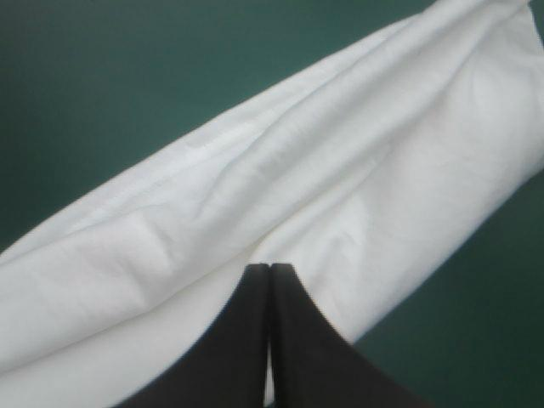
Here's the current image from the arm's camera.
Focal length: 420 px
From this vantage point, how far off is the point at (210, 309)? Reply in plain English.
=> The point at (210, 309) sits 0.208 m from the camera.
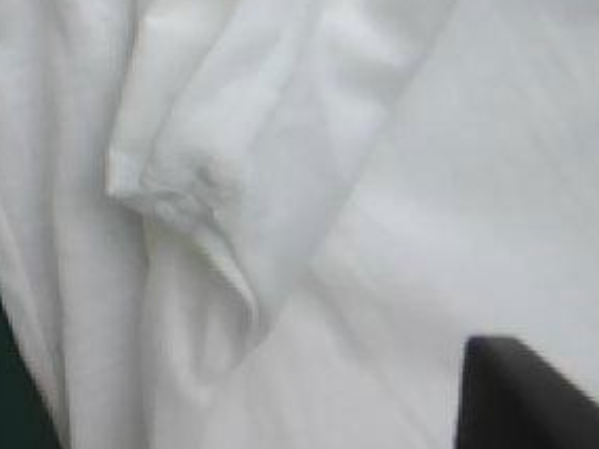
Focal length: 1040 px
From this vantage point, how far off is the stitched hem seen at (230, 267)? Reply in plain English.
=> The stitched hem seen at (230, 267) sits 0.204 m from the camera.
